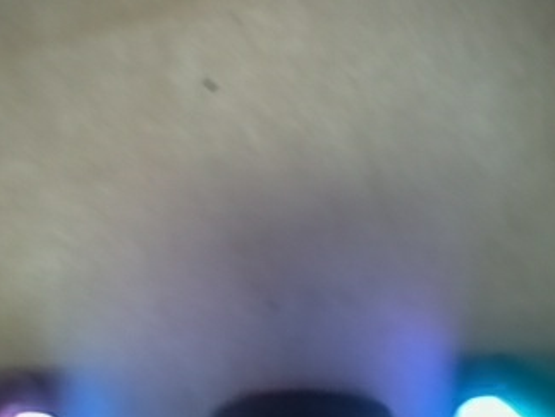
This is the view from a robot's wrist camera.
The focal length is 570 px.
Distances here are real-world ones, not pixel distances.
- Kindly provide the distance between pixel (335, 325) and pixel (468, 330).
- 0.015 m.
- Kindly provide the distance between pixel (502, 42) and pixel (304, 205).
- 0.028 m.
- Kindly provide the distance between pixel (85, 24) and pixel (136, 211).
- 0.021 m.
